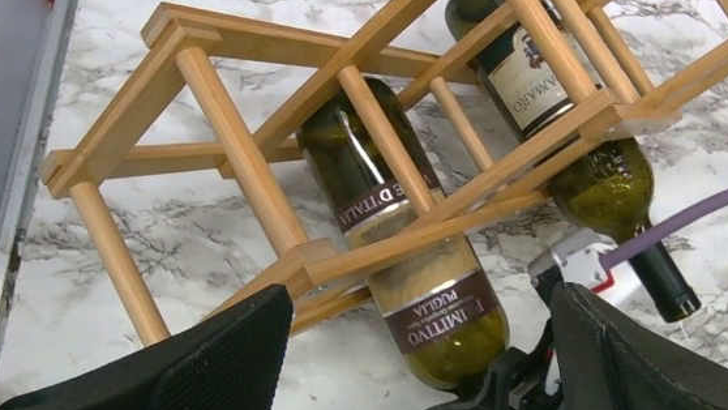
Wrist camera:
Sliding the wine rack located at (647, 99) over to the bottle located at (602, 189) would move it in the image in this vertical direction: down.
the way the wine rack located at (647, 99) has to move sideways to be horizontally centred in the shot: left.
